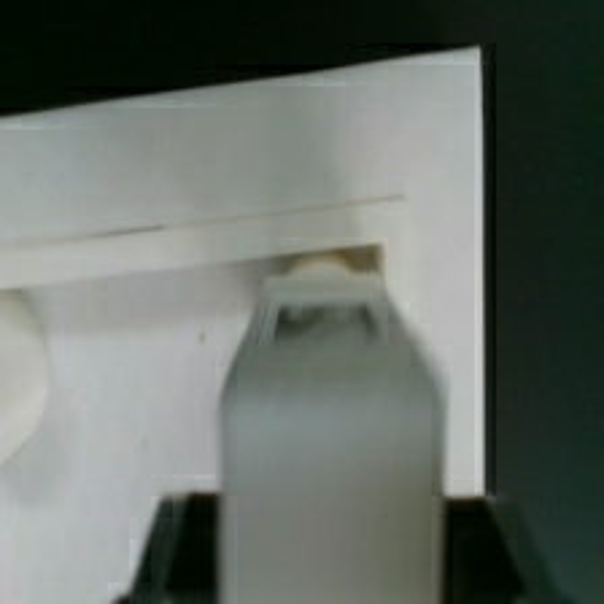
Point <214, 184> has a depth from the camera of 4.6 inches.
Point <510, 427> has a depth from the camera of 5.9 inches.
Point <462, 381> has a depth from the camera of 4.7 inches.
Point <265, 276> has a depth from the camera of 5.7 inches.
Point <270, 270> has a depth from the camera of 5.7 inches.
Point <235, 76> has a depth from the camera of 5.5 inches.
